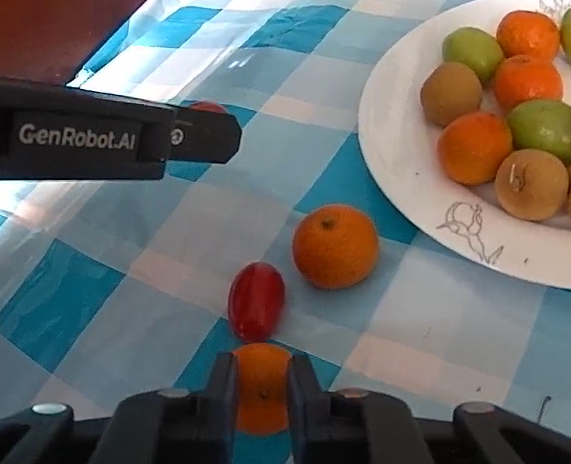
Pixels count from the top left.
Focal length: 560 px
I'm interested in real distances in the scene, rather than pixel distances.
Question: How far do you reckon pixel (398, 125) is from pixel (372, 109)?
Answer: About 1.6 cm apart.

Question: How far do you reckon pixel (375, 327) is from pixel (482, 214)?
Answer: About 5.9 cm apart.

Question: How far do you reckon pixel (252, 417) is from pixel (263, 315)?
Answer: About 6.5 cm apart.

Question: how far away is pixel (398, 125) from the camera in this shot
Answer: Its depth is about 25.2 cm.

